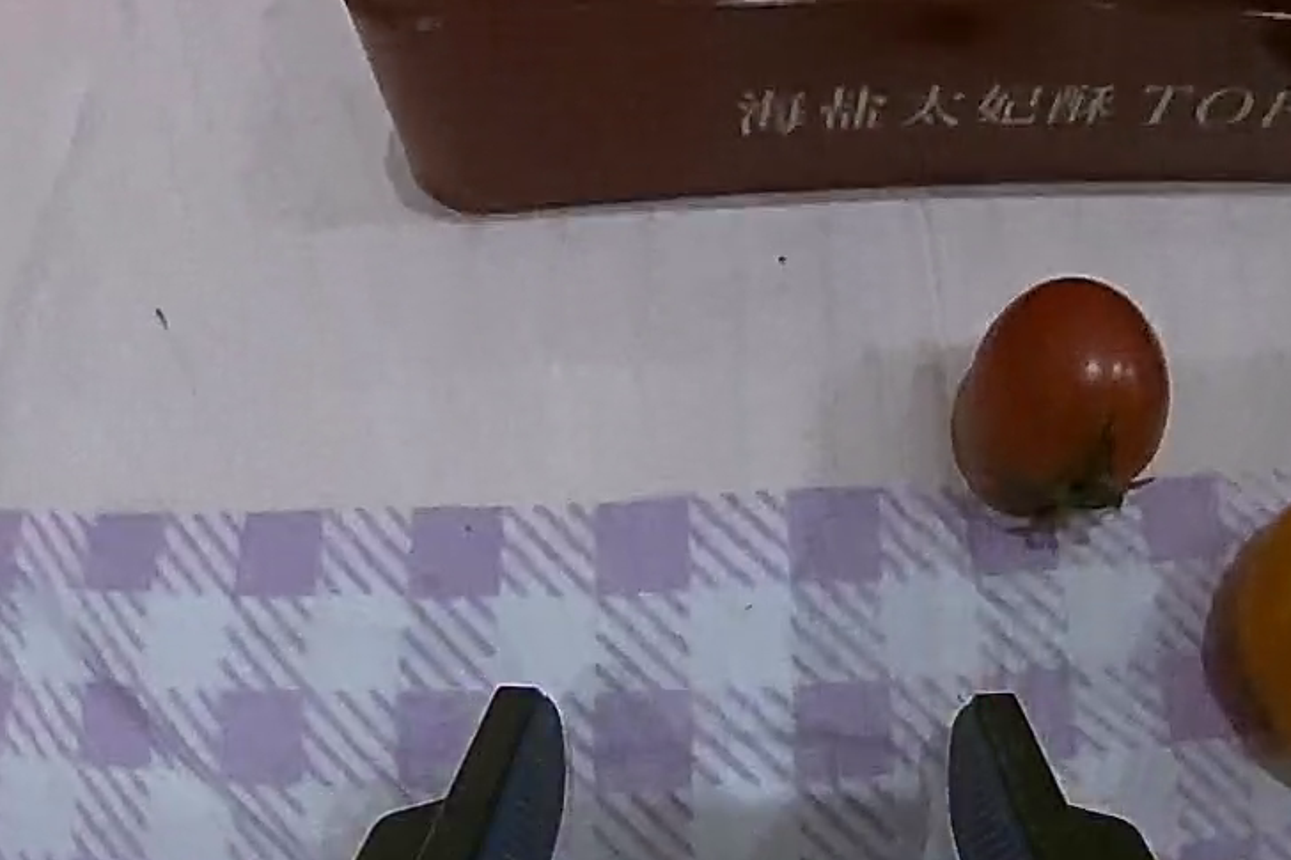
- If only the left half of the picture were kept, would the part of the toffee tin at pixel 924,123 be cropped out?
= yes
- If you faced the camera, which of your ears, right or left, would be nearer to the red tomato at pixel 1061,398?
= left
